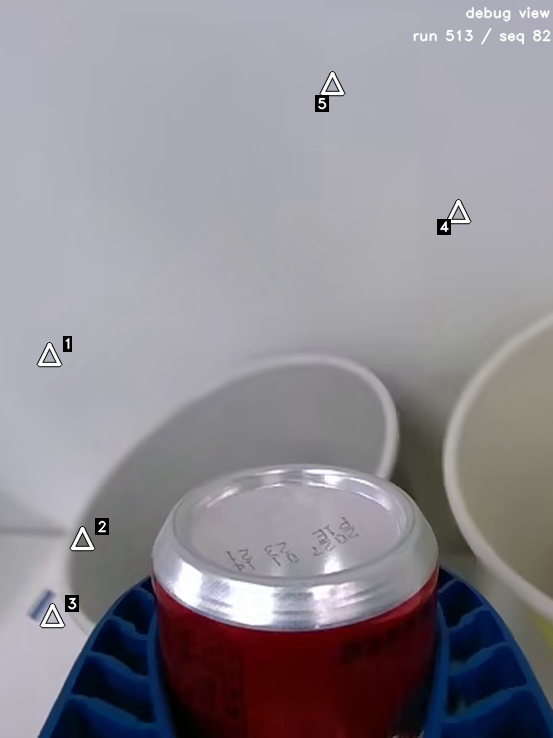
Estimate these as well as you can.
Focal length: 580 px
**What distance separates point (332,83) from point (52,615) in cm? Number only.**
64.0

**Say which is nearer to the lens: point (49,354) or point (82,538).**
point (82,538)

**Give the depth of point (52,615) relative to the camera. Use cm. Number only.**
66.8

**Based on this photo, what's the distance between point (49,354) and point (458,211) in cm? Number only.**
36.8

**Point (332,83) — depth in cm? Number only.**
28.4

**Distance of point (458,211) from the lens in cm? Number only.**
29.6

